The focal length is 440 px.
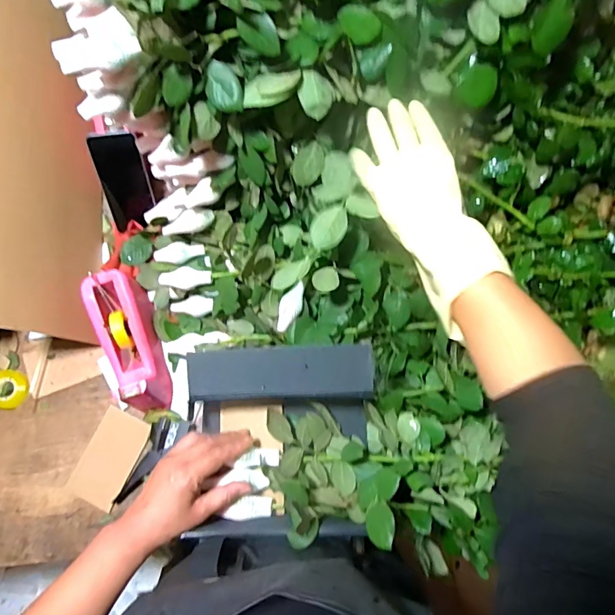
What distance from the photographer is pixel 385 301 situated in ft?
2.012

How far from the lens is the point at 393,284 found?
0.609 m

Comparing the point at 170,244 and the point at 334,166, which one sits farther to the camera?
the point at 170,244

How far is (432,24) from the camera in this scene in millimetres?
524

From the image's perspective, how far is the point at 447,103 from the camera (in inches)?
21.83

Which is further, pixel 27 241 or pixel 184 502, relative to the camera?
pixel 27 241

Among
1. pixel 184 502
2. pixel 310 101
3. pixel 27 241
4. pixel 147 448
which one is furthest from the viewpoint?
pixel 147 448

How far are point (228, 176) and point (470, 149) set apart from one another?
0.335 m

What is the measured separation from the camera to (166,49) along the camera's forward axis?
0.445m

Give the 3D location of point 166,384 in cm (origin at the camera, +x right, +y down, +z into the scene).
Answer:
(-21.9, 12.0, 65.9)

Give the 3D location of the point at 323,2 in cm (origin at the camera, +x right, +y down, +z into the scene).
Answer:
(1.7, -33.6, 49.8)

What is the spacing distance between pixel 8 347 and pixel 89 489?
26.5 centimetres

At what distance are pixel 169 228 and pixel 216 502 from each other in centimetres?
41.4

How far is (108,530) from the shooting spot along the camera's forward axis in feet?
1.468

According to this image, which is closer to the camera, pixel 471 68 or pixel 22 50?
pixel 471 68

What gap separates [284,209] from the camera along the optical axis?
2.208 feet

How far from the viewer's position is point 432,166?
486 mm

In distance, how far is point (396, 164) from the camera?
20.03 inches

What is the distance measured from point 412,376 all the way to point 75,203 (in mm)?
562

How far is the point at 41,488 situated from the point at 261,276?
0.467 meters

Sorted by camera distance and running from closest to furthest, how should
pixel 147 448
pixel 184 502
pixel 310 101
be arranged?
pixel 184 502 → pixel 310 101 → pixel 147 448

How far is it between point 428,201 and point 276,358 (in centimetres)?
24.1

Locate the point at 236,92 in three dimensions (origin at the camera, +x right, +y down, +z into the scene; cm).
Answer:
(-8.0, -23.6, 48.8)
